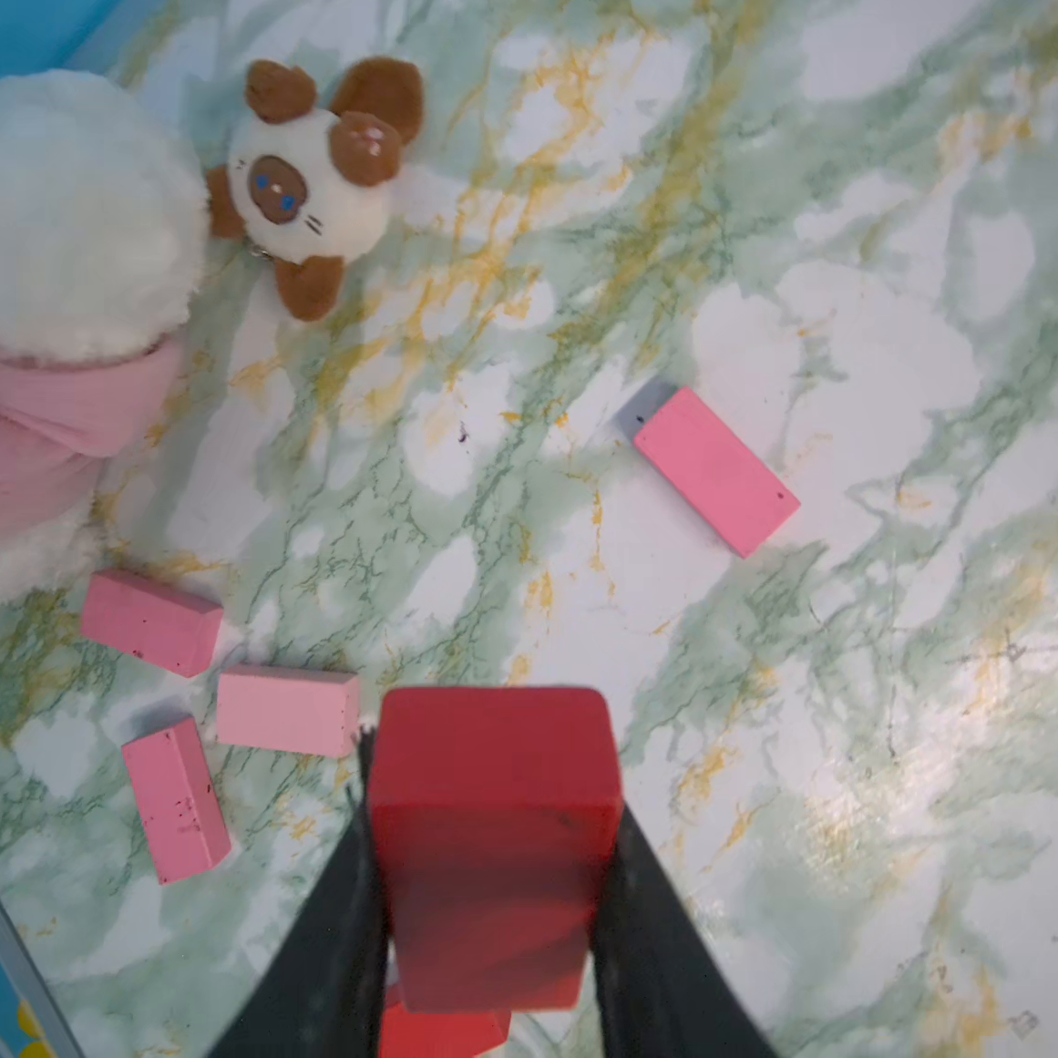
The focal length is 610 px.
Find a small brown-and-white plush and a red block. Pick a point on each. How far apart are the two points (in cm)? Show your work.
Small brown-and-white plush: at (304, 182), depth ~ 25.1 cm
Red block: at (493, 778), depth ~ 7.3 cm
Difference across the image ~ 16.6 cm
Depth difference = 25.1 - 7.3 = 17.8 cm
Total distance = sqrt(difference across the image**2 + depth difference**2) = sqrt(16.6**2 + 17.8**2) = 24.3 cm
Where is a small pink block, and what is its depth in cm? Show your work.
Location: (718, 475)
Opposite edges: (686, 499), (743, 445)
Size in pixels = sqrt((743 - 686)**2 + (499 - 445)**2) = 79 px
Physical size ~ 2.9 cm
Distance from the camera = focal length * physical size / size in pixels = 610 * 2.9 / 79 = 22.4 cm
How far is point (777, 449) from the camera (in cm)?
24.9
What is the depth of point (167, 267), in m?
0.21
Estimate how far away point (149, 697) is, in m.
0.29
